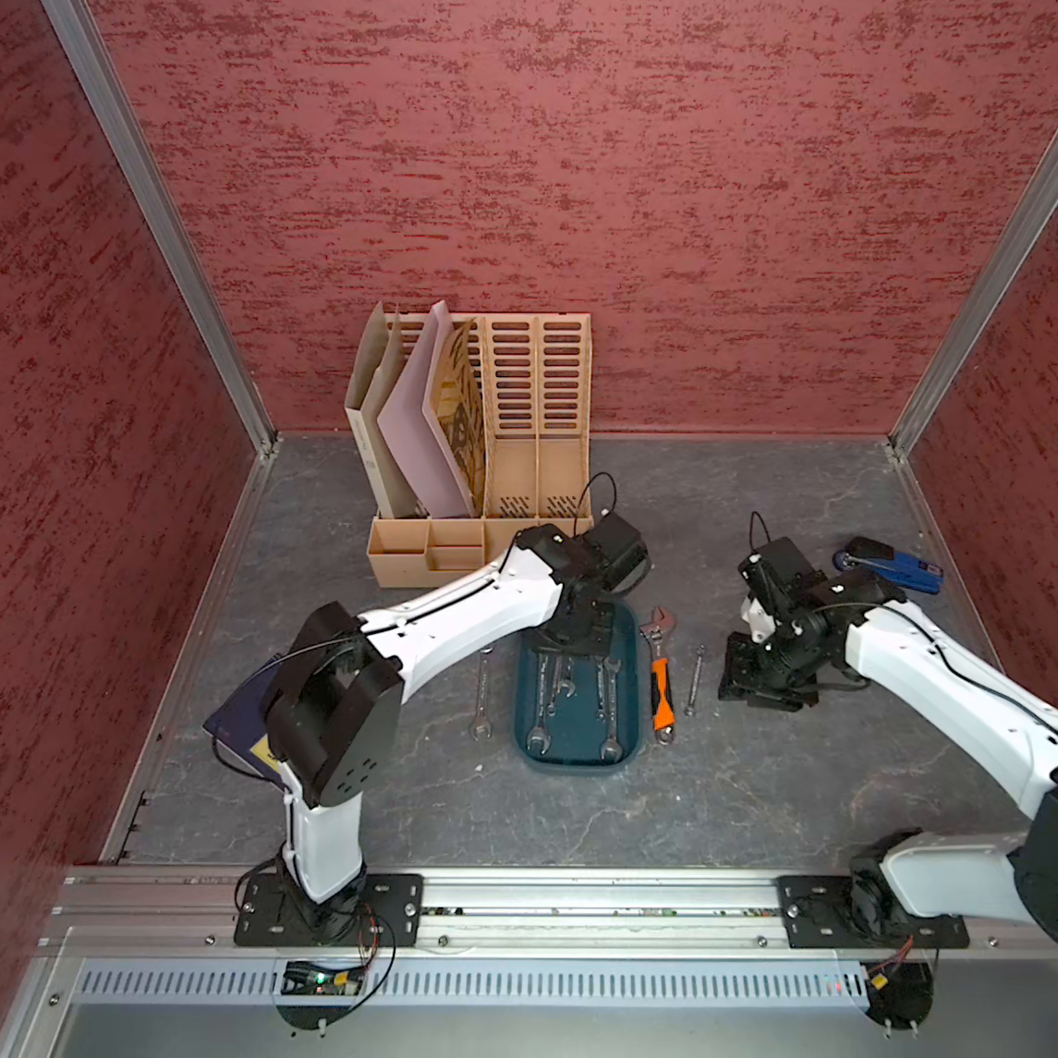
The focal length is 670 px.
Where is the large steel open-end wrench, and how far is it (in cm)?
(481, 719), 89.9 cm
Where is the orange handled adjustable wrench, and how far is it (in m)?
(665, 713), 0.897 m
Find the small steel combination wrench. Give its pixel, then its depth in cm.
(689, 711), 90.6 cm
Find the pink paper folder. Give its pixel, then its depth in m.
(425, 484), 0.971 m
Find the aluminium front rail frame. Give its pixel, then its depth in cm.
(505, 965), 73.3 cm
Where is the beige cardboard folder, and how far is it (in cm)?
(383, 358), 89.8 cm
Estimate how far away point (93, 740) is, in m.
0.815
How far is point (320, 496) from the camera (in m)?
1.148
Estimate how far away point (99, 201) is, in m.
0.822
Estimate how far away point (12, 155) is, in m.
0.685
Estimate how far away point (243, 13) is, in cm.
75.6
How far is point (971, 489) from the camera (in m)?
1.084
